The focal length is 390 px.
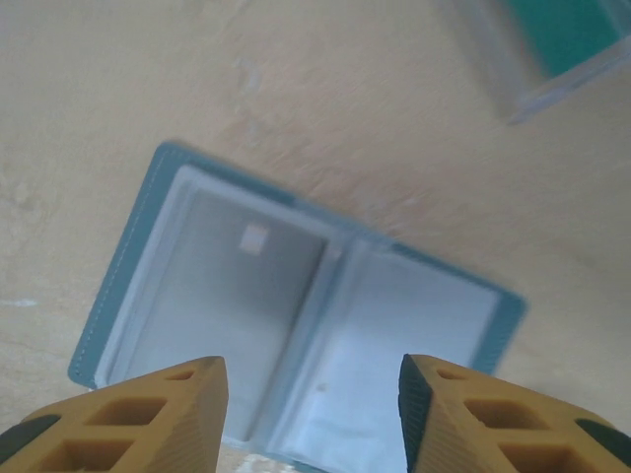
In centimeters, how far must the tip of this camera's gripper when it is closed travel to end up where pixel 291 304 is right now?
6.7

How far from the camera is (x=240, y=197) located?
0.16 m

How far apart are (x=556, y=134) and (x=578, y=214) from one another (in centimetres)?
3.4

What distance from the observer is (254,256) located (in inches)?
6.28

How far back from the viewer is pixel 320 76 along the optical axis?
0.513ft

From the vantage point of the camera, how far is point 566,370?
6.41 inches

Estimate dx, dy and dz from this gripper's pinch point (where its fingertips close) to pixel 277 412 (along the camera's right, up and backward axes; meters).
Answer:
(-0.016, -0.041, -0.069)

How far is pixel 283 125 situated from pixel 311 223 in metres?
0.04

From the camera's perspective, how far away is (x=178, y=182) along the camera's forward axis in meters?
0.16

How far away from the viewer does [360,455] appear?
16.2 centimetres

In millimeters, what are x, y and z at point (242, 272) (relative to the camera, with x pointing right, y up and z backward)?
(-29, -16, -160)

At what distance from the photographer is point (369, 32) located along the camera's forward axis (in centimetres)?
15.5

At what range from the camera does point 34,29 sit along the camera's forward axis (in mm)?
155

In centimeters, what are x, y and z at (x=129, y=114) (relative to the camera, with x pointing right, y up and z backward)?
(-7.5, 4.9, -15.7)

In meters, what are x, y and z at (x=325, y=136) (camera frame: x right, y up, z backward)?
(0.005, 0.040, -0.158)

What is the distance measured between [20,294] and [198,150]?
9.6cm

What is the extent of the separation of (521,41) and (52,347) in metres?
0.23

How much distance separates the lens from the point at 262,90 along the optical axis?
156 mm

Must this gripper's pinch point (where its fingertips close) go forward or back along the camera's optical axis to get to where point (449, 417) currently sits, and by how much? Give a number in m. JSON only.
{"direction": "back", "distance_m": 0.029}

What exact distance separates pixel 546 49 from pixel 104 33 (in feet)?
0.56

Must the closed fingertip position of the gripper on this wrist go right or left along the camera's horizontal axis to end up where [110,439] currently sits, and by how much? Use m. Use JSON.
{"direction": "left", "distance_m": 0.032}

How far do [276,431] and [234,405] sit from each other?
0.02m

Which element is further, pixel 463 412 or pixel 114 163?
pixel 114 163

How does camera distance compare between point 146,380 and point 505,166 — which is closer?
point 146,380
